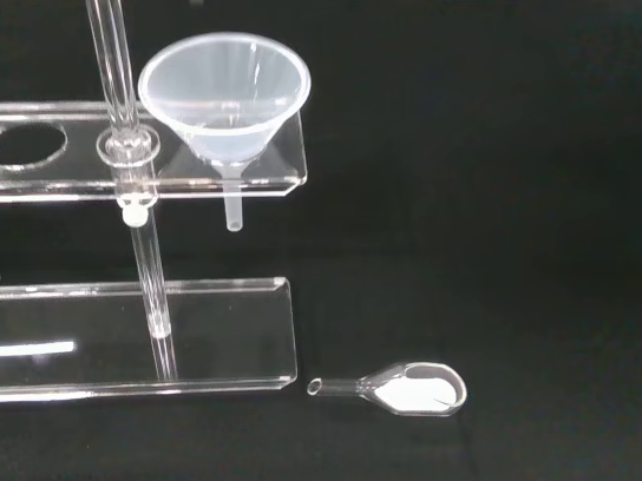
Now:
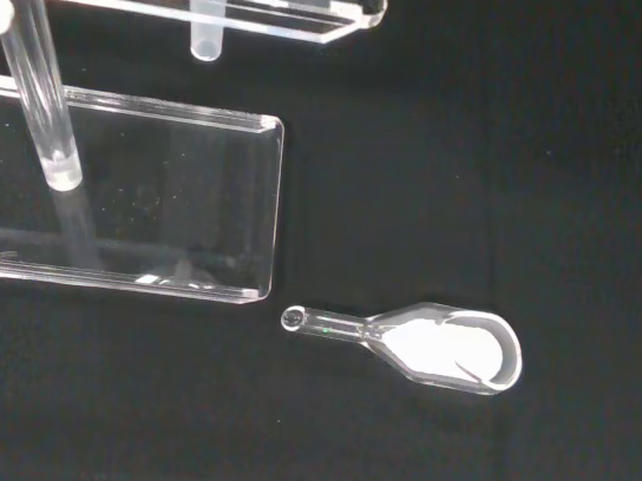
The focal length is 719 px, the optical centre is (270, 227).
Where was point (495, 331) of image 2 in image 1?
[445, 376]
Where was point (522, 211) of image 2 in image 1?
[452, 306]
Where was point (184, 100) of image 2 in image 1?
[226, 277]
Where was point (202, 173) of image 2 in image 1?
[242, 316]
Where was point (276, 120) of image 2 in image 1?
[284, 279]
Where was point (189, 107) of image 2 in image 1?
[229, 281]
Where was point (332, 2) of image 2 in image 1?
[285, 177]
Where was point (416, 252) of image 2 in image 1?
[387, 340]
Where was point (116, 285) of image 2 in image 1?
[197, 389]
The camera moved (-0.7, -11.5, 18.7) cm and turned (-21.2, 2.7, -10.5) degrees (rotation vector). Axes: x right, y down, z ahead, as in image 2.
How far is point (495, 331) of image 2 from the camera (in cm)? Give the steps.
In image 1: (445, 376)
Lens distortion: small
Without the rotation = (445, 376) rotated by (21.2, -2.7, 10.5) degrees = (402, 134)
Parallax in y = 134 - 331 = -197 px
Pixels from centre = 134 - 227 = -93 px
Depth = (focal length · move down - pixels from centre · move ahead) / parallax = (719 · (-11.5) - (-93) · 18.7) / (-197) = (-8268.5 - (-1739.1)) / (-197) = -6529.4 / (-197) = 33.1 cm
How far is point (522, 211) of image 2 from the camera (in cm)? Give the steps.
In image 1: (452, 306)
Lens distortion: small
Without the rotation = (452, 306) rotated by (21.2, -2.7, 10.5) degrees = (427, 67)
Parallax in y = 67 - 211 = -144 px
Pixels from centre = 67 - 227 = -160 px
Depth = (focal length · move down - pixels from centre · move ahead) / parallax = (719 · (-11.5) - (-160) · 18.7) / (-144) = (-8268.5 - (-2992)) / (-144) = -5276.5 / (-144) = 36.6 cm
